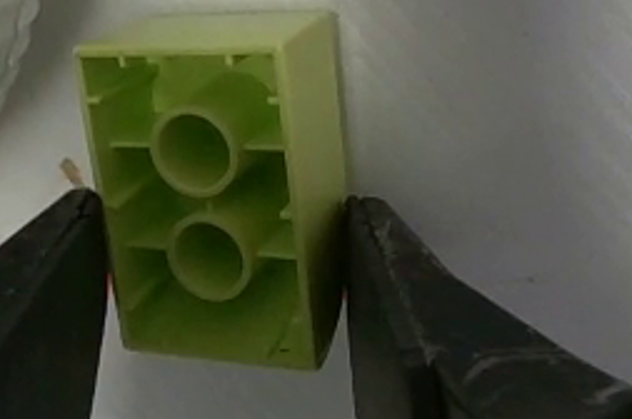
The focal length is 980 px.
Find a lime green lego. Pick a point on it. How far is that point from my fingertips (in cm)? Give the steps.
Where the fingertips would meet: at (225, 219), depth ≈ 14.9 cm
Lime green lego: at (216, 135), depth ≈ 14.0 cm
Ahead = object depth - fingertip depth = 14.0 - 14.9 = -0.9 cm
Right of the fingertips ≈ -0.1 cm
Down from the fingertips ≈ -1.3 cm
Straight-line distance = √(ahead² + right² + down²) = √((-0.9)² + (-0.1)² + (-1.3)²) = 1.6 cm
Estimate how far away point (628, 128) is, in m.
0.133
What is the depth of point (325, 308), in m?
0.141
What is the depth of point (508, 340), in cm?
8.9
